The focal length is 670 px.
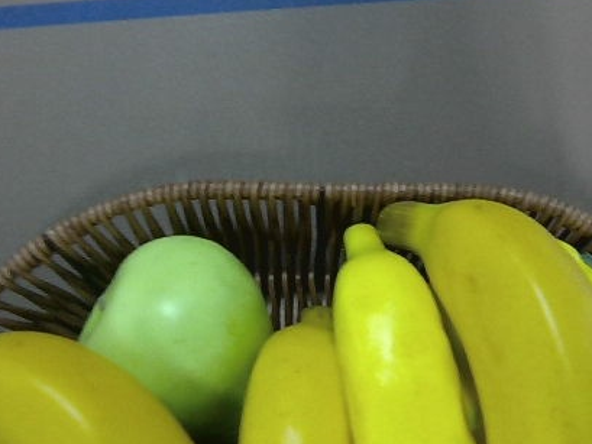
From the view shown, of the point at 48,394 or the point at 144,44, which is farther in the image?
the point at 144,44

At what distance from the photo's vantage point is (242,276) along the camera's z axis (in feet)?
0.698

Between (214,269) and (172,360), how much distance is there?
0.031m

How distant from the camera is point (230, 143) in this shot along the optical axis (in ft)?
0.931

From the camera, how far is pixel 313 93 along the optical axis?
0.284 m

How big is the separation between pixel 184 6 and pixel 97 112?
2.28 inches

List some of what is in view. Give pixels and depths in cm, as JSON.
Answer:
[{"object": "wicker basket", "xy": [236, 204], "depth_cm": 24.4}, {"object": "green apple", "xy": [177, 318], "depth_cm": 19.4}, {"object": "bananas", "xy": [403, 412], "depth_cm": 13.4}]

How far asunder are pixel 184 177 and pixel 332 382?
158 millimetres

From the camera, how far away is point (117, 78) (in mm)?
288

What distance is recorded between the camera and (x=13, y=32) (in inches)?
11.46

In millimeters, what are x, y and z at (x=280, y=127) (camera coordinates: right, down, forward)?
(-7, -40, 283)

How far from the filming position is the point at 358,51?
0.931ft

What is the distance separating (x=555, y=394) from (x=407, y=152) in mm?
166

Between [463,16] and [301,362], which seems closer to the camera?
[301,362]

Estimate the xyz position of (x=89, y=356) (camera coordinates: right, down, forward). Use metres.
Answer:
(-0.046, 0.030, 0.152)

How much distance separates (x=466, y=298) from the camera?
142mm

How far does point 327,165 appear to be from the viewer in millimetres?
280

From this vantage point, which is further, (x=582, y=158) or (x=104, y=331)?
(x=582, y=158)
